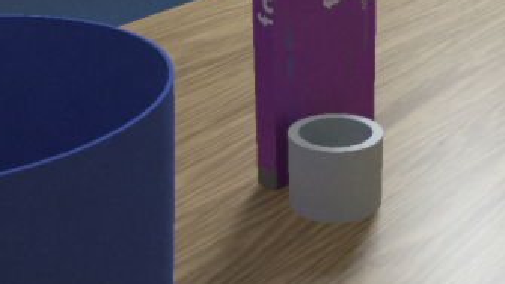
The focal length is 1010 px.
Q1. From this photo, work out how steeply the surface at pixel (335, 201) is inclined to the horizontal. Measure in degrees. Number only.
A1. 90

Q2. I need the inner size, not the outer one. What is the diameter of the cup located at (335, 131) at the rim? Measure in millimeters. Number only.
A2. 36

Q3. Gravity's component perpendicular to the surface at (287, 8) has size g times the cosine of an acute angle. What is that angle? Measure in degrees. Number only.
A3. 90

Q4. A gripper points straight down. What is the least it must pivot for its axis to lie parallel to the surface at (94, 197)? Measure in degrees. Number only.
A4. 2

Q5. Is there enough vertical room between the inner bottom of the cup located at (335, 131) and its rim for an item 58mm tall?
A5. No

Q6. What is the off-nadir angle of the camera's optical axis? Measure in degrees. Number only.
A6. 66

